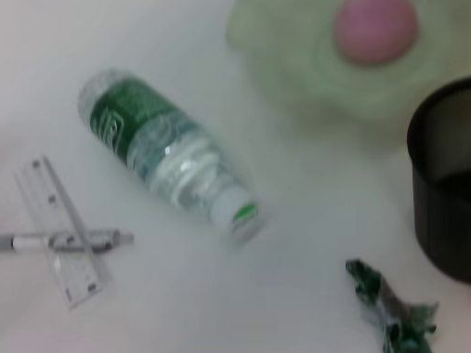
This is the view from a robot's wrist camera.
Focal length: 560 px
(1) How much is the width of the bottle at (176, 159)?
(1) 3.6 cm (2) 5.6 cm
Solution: 2
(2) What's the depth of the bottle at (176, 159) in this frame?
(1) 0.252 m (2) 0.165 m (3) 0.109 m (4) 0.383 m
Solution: 4
